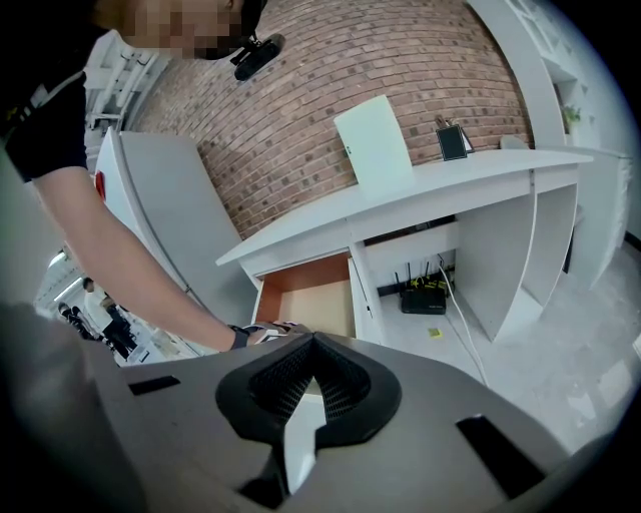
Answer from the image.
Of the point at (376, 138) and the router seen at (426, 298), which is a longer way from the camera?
The router seen at (426, 298).
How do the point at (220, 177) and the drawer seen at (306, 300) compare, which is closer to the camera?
The drawer seen at (306, 300).
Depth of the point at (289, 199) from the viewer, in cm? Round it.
84 cm.
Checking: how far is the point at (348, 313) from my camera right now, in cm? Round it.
40 cm.
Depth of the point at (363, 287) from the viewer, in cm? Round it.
37 cm.
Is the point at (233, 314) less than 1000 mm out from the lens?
Yes.
